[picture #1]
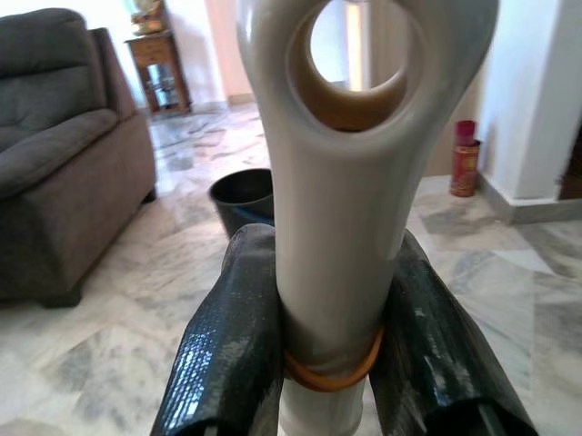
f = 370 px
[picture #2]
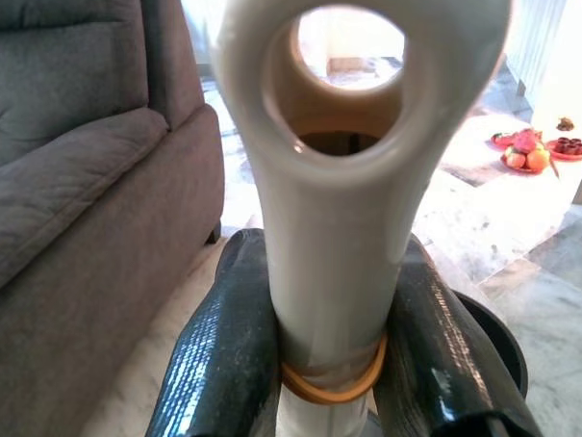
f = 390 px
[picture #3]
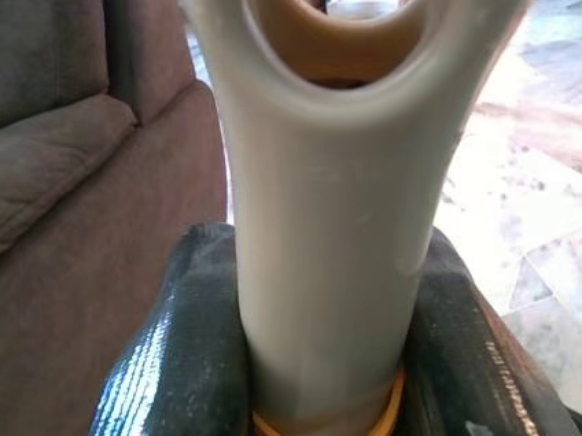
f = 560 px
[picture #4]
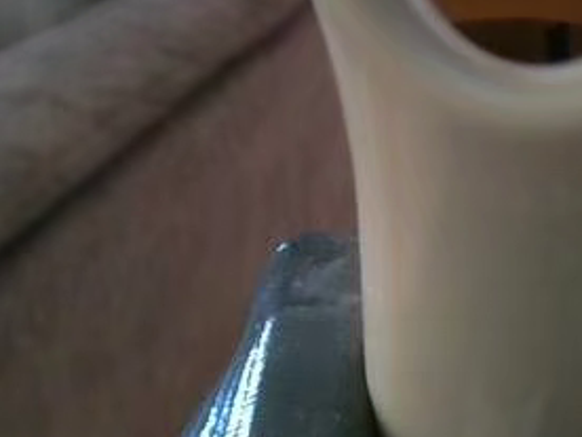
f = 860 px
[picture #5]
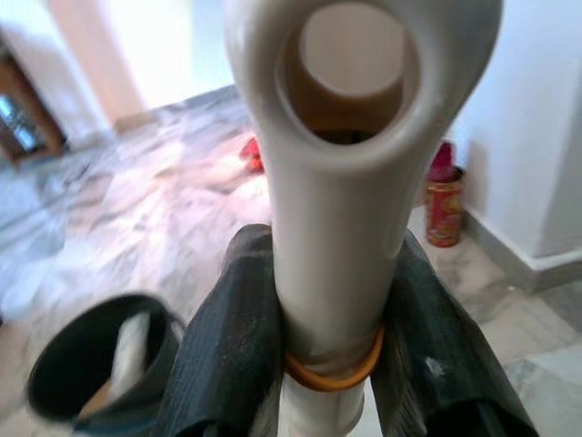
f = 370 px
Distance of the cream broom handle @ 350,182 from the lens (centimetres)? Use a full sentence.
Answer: The camera sees the cream broom handle @ 350,182 at a depth of 5.2 centimetres.
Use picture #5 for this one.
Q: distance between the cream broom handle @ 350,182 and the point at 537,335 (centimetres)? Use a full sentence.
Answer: The actual distance between the cream broom handle @ 350,182 and the point at 537,335 is close to 96.7 centimetres.
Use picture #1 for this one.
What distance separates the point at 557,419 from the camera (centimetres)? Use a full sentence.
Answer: The distance from the camera to the point at 557,419 is 81.8 centimetres.
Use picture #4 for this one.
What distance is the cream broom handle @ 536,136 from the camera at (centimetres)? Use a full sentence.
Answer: Along the camera's viewing axis, the cream broom handle @ 536,136 is 5.0 centimetres out.
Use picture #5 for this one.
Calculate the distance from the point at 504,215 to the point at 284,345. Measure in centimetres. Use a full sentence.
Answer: The distance of the point at 504,215 from the point at 284,345 is about 97.2 centimetres.
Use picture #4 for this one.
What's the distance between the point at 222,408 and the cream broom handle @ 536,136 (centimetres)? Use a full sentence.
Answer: The 3D distance between the point at 222,408 and the cream broom handle @ 536,136 comes to 3.0 centimetres.
